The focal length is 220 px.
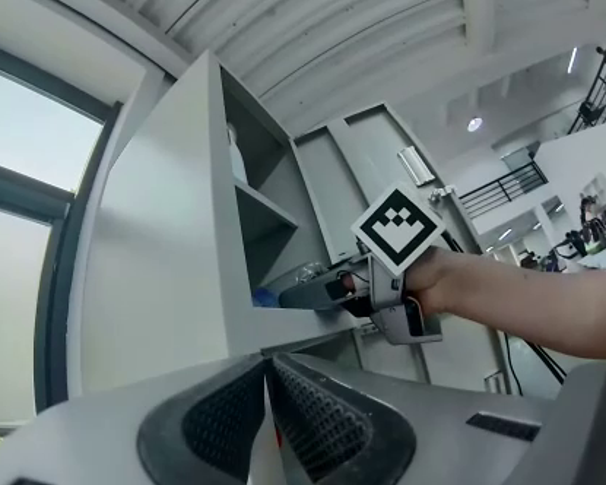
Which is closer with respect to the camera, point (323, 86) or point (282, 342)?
point (282, 342)

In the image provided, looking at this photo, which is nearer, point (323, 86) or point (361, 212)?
point (361, 212)

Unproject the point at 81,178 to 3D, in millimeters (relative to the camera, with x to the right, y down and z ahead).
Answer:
(-818, -256, 566)

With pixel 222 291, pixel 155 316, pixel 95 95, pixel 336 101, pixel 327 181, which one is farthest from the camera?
pixel 336 101

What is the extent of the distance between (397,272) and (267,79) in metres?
1.604

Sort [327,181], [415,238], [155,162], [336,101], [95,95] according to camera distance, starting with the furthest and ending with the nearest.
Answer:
[336,101]
[95,95]
[327,181]
[155,162]
[415,238]

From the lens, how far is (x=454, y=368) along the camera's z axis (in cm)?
30.0

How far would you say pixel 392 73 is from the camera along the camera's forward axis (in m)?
1.428

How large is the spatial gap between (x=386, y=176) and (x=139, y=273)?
1.471ft

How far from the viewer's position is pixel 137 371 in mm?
145

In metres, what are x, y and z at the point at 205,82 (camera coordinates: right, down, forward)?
(-0.123, -0.217, 0.240)

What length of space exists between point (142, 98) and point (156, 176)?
84.8 centimetres

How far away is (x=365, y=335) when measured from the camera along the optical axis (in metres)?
0.346

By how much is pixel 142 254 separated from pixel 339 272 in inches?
8.13

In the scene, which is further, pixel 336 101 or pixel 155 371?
pixel 336 101

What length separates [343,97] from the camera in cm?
153.7

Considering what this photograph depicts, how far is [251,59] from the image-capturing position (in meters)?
1.146

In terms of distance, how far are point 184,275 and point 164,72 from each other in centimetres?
134.5

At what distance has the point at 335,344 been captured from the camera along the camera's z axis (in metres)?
0.362

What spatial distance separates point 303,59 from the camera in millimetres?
1242

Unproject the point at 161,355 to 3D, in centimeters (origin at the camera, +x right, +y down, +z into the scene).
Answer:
(-10.7, 8.8, 13.5)

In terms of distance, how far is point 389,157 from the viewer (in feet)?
1.468

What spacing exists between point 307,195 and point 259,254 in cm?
17.3
